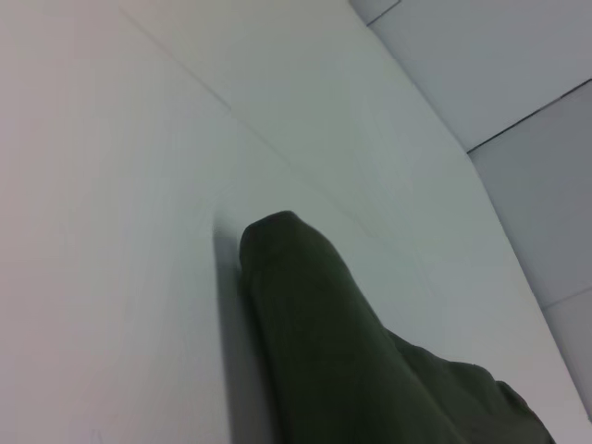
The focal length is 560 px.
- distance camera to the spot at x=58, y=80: 23.2cm
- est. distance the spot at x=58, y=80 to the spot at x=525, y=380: 56.6cm
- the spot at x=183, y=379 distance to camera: 20.3cm
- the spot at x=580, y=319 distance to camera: 90.3cm
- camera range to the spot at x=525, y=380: 61.6cm
